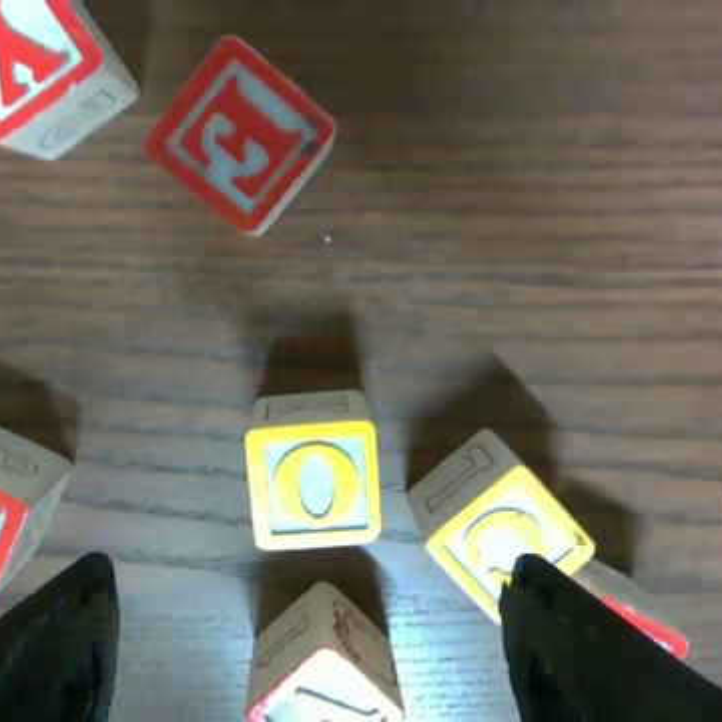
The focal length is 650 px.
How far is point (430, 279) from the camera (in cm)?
16.9
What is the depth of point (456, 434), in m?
0.177
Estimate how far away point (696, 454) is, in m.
0.178
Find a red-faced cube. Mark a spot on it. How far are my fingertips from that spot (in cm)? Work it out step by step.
Where the fingertips would meet: at (299, 592), depth ~ 9.5 cm
Red-faced cube: at (321, 662), depth ~ 15.6 cm
Ahead = object depth - fingertip depth = 15.6 - 9.5 = 6.1 cm
Right of the fingertips ~ 0.5 cm
Down from the fingertips ~ 3.9 cm
Total distance = sqrt(ahead**2 + right**2 + down**2) = sqrt(6.1**2 + 0.5**2 + 3.9**2) = 7.3 cm
